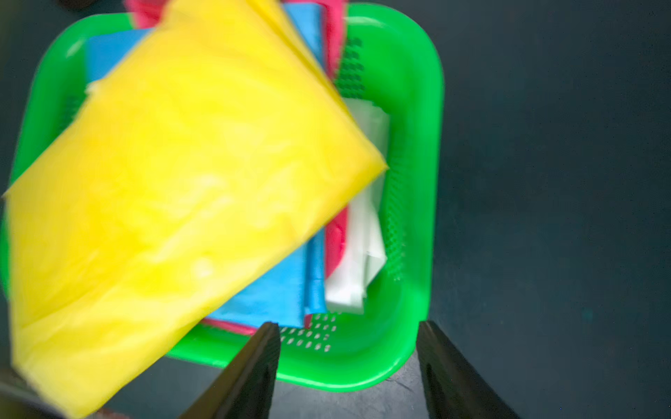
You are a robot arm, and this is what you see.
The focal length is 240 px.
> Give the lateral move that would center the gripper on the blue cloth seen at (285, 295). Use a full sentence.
The arm's lateral step to align the jaws with the blue cloth seen at (285, 295) is 4.2 cm to the left.
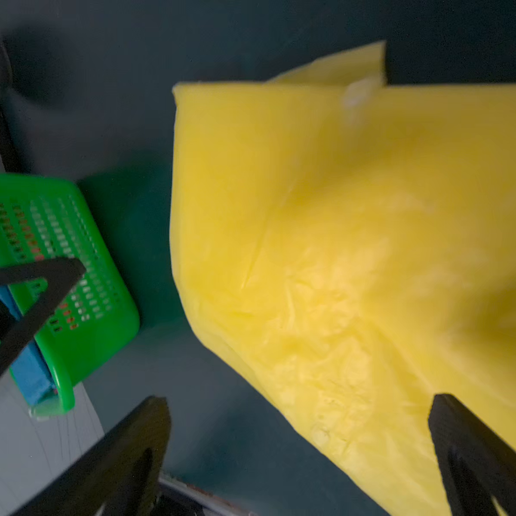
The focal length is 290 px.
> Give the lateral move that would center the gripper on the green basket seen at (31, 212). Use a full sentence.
The arm's lateral step to align the jaws with the green basket seen at (31, 212) is 26.6 cm to the left.
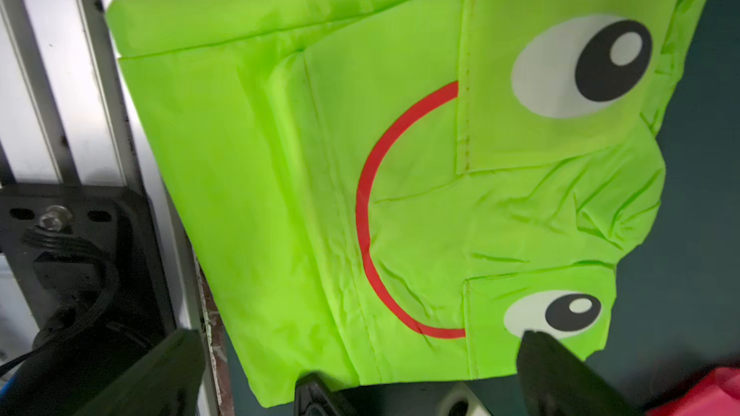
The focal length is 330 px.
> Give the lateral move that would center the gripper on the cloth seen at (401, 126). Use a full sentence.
The arm's lateral step to align the jaws with the cloth seen at (401, 126) is 1.6 cm to the right.
